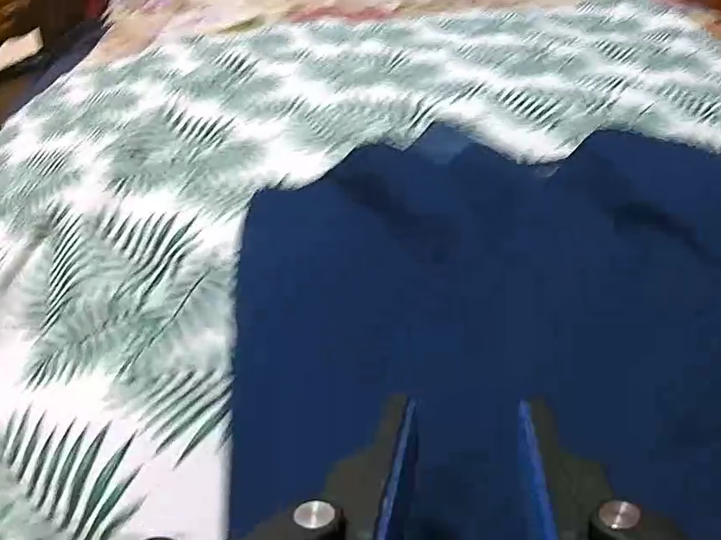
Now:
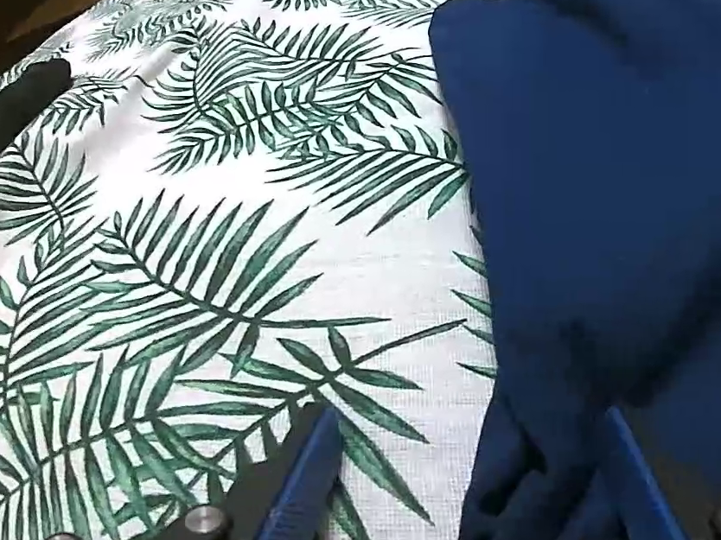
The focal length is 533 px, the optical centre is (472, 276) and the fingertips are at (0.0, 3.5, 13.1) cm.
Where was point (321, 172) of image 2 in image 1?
[146, 394]
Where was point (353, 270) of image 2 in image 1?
[167, 495]
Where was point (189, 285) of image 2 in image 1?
[55, 503]
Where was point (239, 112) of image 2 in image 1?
[84, 322]
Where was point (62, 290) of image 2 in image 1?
out of view
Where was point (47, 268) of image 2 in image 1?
out of view
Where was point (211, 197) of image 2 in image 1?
[64, 417]
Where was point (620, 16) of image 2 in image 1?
[407, 198]
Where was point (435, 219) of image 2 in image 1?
[226, 448]
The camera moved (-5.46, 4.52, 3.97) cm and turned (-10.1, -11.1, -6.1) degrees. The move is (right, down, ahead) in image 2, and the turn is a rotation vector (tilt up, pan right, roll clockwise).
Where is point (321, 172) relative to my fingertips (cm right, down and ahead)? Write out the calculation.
Match in image 1: (146, 394)
Lens distortion: too large to triangulate
Depth ≈ 21.8 cm
Right of the camera ≈ -6.4 cm
Down from the camera ≈ -4.4 cm
Offset = (right, down, depth) - fingertips = (-6.4, -4.4, 21.8) - (0.0, 3.5, 13.1) = (-6.4, -7.9, 8.7) cm
Between the fingers? no
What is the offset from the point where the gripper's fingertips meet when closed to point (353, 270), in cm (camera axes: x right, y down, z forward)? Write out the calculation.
Match in image 1: (167, 495)
Lens distortion: too large to triangulate
Depth ≈ 16.8 cm
Right of the camera = (x - centre x) * depth / focal length = (353 - 472) * 16.8 / 533 = -3.8 cm
Down from the camera = (y - centre y) * depth / focal length = (270 - 276) * 16.8 / 533 = -0.2 cm
Offset = (right, down, depth) - fingertips = (-3.8, -0.2, 16.8) - (0.0, 3.5, 13.1) = (-3.8, -3.7, 3.7) cm
Between the fingers? no
